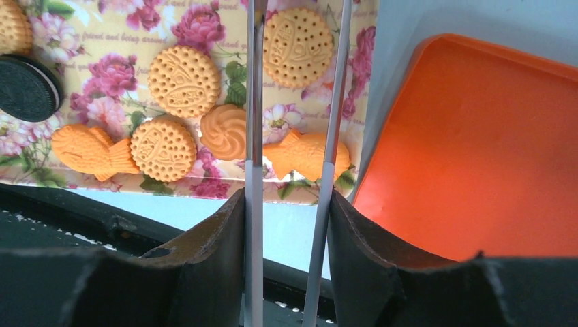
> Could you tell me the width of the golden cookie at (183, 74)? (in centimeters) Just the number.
4.7
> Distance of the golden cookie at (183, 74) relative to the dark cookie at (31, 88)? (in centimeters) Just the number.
10.8
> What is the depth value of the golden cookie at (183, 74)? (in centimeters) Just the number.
19.4
